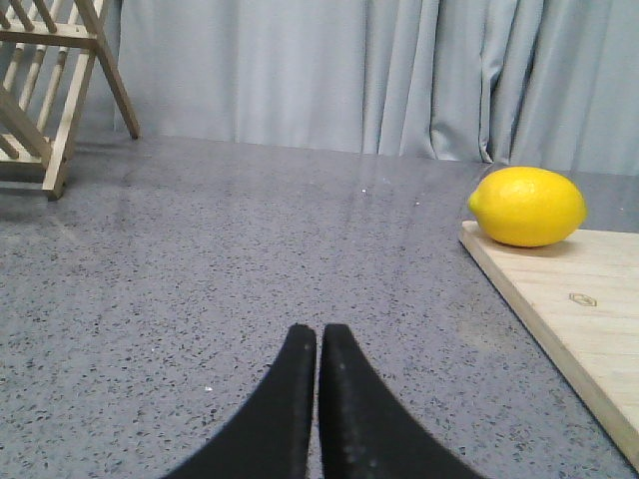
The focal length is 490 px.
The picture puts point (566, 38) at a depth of 71.7 cm.
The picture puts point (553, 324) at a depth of 29.6 cm.
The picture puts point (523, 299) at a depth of 32.5 cm.
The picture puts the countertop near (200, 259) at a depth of 37.6 cm.
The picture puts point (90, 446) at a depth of 20.6 cm.
